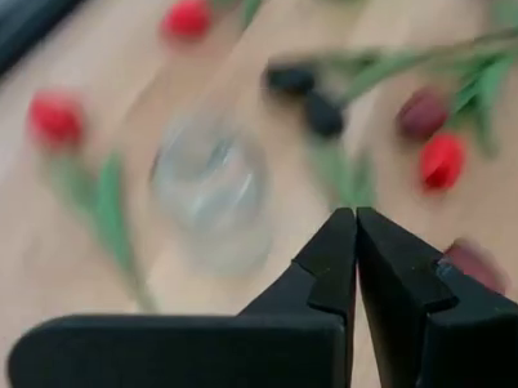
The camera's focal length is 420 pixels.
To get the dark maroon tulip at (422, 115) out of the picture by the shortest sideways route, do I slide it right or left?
right
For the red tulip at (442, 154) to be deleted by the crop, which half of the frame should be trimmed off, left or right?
right
